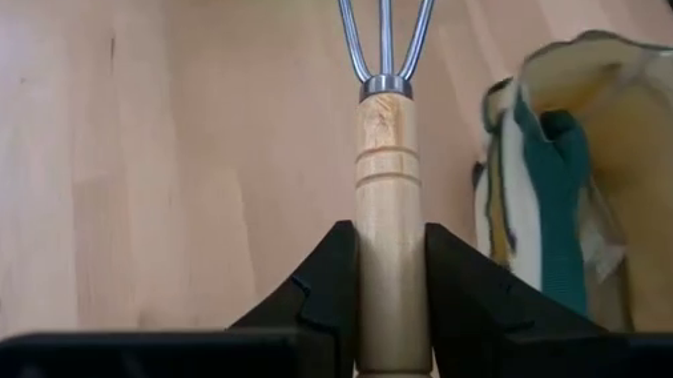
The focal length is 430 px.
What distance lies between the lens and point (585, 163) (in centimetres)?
18.7

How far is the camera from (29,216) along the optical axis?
1.199ft

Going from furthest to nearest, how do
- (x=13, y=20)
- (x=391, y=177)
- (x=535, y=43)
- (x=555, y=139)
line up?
1. (x=13, y=20)
2. (x=535, y=43)
3. (x=555, y=139)
4. (x=391, y=177)

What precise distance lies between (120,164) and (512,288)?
0.365 metres

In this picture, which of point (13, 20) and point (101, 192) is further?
point (13, 20)

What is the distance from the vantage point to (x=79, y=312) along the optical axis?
34.1 cm

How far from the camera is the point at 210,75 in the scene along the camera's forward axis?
14.85 inches

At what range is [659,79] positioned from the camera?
21.3 cm

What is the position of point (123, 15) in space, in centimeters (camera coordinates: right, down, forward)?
(-20.1, -16.3, 40.5)

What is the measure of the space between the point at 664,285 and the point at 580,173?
0.123 meters

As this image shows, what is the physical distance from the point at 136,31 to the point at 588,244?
41.7cm

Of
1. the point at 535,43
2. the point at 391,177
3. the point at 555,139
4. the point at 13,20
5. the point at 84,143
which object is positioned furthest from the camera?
the point at 13,20

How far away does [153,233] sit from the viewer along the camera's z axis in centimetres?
34.8

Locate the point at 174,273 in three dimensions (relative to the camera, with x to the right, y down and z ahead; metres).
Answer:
(-0.124, 0.064, 0.338)

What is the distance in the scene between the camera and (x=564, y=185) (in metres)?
0.187

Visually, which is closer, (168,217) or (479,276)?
(479,276)

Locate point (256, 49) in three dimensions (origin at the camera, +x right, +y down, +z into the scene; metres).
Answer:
(-0.070, -0.122, 0.378)

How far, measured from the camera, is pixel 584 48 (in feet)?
0.676

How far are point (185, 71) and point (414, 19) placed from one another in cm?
20.5

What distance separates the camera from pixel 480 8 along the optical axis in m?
0.360

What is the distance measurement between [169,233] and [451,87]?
0.254 metres

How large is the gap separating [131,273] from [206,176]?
0.094 metres

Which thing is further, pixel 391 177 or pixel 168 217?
pixel 168 217
